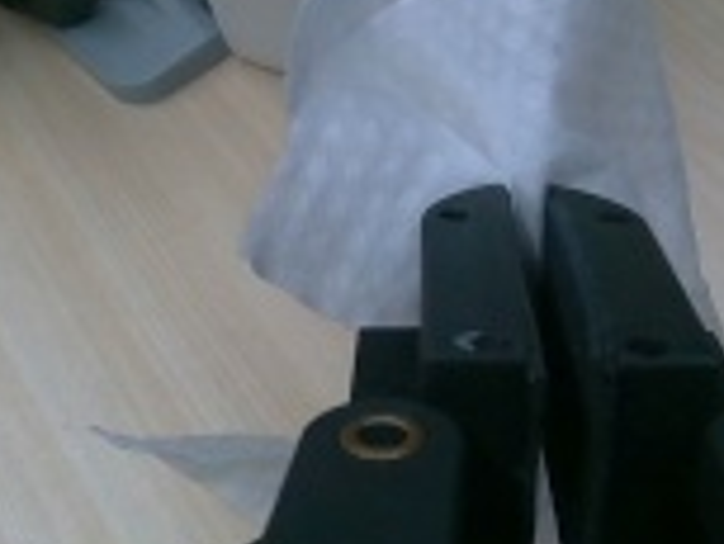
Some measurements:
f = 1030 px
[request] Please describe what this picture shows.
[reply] A black gripper holds a thin, textured white sheet resembling a paper towel above a light wood-grain surface.
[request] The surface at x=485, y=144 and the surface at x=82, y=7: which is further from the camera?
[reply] surface at x=82, y=7
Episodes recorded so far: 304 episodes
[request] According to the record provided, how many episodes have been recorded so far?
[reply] 304 episodes
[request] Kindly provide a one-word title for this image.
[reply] Gripping
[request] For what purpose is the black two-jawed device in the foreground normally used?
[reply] It is normally used to grasp and hold objects.
